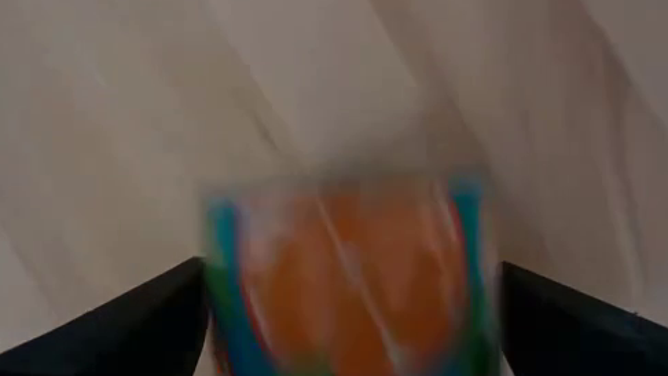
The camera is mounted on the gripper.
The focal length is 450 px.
how far is the spot at pixel (488, 325) from the spot at pixel (114, 54) in real life
Answer:
13.1 cm
nearer the camera? the spot at pixel (604, 333) or the spot at pixel (488, 325)
Answer:
the spot at pixel (604, 333)
What's the z-distance of the spot at pixel (74, 280) from the camera?
Answer:
13.5 cm
Where along the depth axis is the spot at pixel (87, 233), counting from the camera?
Answer:
13.5 cm
How far back from the lens is the spot at pixel (114, 54)?
Answer:
13.7 cm
the depth at the spot at pixel (373, 61)?
Answer:
13.4 cm
Camera-to-spot at pixel (235, 121) range?
Answer:
13.5 cm
